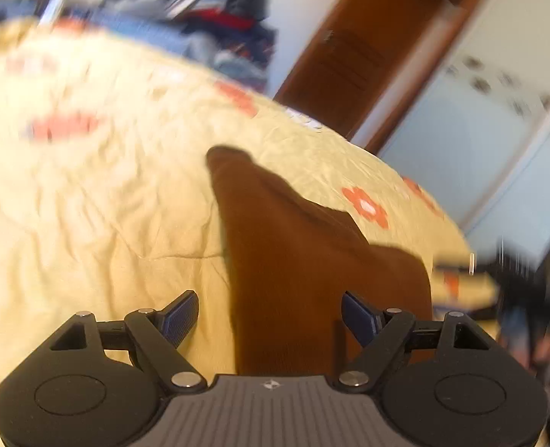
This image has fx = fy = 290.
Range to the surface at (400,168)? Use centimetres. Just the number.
133
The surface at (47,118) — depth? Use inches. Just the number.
8
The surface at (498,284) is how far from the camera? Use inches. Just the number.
7
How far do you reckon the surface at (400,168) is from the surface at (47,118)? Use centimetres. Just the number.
143
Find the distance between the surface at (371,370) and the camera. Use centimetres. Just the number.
6
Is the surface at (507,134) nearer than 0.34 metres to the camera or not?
no
